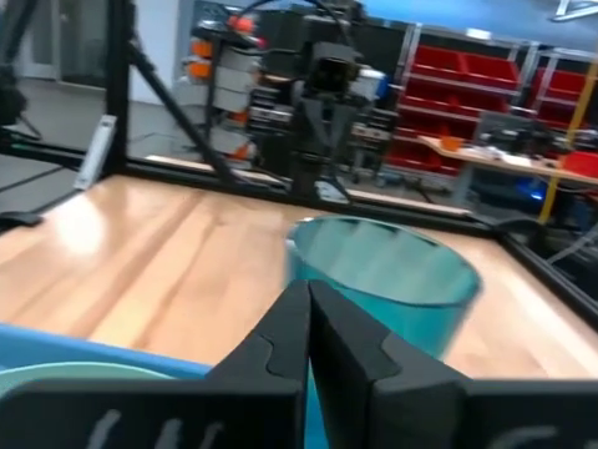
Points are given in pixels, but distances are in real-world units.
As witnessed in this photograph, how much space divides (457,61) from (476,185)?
141.1cm

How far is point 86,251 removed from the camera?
17.45 inches

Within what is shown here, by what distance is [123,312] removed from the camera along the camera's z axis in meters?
0.358

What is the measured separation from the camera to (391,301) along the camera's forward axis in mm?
150

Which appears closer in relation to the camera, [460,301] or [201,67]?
[460,301]

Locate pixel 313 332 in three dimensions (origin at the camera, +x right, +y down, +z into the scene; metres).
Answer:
(0.003, 0.023, 0.088)

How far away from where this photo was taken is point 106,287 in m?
0.387

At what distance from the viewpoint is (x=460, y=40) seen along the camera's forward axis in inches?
150.49

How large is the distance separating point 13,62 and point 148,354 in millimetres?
654

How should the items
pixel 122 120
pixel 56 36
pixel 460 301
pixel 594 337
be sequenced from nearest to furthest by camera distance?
1. pixel 460 301
2. pixel 594 337
3. pixel 122 120
4. pixel 56 36

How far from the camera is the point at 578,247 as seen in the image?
3089mm

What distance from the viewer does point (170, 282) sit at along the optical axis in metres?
0.421

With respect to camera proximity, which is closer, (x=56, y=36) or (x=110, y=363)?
(x=110, y=363)

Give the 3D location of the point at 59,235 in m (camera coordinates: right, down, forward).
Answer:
(-0.294, 0.013, 0.468)

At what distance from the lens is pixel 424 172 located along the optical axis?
12.258ft

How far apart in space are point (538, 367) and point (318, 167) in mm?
446

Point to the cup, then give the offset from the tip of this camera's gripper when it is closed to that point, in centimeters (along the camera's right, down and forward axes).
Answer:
(389, 281), offset (4.7, 1.2, 11.3)

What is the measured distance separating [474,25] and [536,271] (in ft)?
13.447
